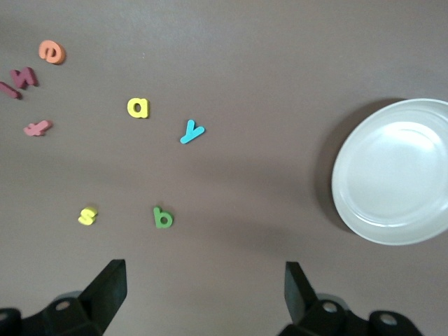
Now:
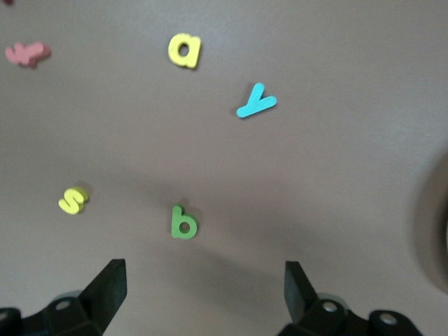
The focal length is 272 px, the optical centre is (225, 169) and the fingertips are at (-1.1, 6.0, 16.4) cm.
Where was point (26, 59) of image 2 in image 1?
[38, 132]
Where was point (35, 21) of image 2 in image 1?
[38, 107]
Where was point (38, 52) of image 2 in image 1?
[44, 126]
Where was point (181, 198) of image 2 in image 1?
[158, 201]
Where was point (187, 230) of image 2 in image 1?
[166, 221]
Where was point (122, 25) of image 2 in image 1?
[94, 99]
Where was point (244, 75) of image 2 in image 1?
[180, 117]
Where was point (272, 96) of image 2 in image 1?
[201, 126]
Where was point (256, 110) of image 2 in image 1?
[193, 137]
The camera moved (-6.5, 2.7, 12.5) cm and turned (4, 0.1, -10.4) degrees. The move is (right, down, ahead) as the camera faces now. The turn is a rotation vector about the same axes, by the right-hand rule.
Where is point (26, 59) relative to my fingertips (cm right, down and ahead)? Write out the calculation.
In image 1: (38, 132)
Lens distortion: small
Corrected for the turn = (38, 132) rotated by (-4, -0.1, 10.4) degrees = (47, 118)
Shift in y = 118 - 59 = 59 px
Pixels from centre = 118 - 169 = -51 px
Depth = (focal length * move down - pixels from centre * move ahead) / shift = (272 * 2.7 - (-51) * 12.5) / 59 = (734.4 - (-637.5)) / 59 = 1371.9 / 59 = 23.3 cm
Right of the camera ~ -17.3 cm
Down from the camera ~ -9.5 cm
From the fingertips = (right, down, depth) - fingertips = (-17.3, -9.5, 23.3) - (-1.1, 6.0, 16.4) = (-16.2, -15.5, 6.9) cm
Would closing now pinch that exact spot? no
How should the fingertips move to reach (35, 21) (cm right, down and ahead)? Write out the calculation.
In image 1: (38, 107)
Lens distortion: small
Corrected for the turn = (38, 107) rotated by (-4, -0.1, 10.4) degrees = (53, 94)
Shift in y = 94 - 21 = 73 px
Pixels from centre = 94 - 169 = -75 px
Depth = (focal length * move down - pixels from centre * move ahead) / shift = (272 * 2.7 - (-75) * 12.5) / 73 = (734.4 - (-937.5)) / 73 = 1671.9 / 73 = 22.9 cm
Right of the camera ~ -16.2 cm
Down from the camera ~ -12.6 cm
From the fingertips = (right, down, depth) - fingertips = (-16.2, -12.6, 22.9) - (-1.1, 6.0, 16.4) = (-15.1, -18.6, 6.5) cm
Would closing now pinch that exact spot? no
